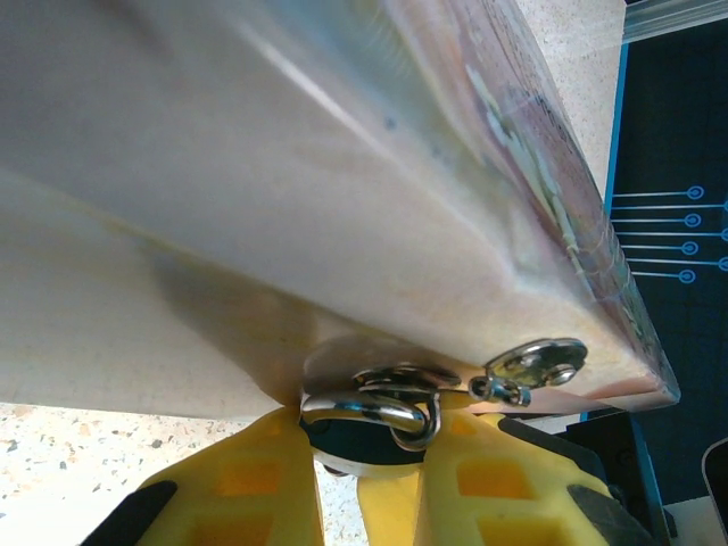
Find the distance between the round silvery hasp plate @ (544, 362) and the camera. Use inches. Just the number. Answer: 3.0
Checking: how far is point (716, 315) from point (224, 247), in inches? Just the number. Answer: 26.4
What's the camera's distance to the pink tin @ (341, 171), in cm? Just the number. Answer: 4.3
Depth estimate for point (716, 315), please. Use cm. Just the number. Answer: 54.3
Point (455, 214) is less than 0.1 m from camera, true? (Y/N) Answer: Y
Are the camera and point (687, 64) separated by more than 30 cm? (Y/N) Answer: Y
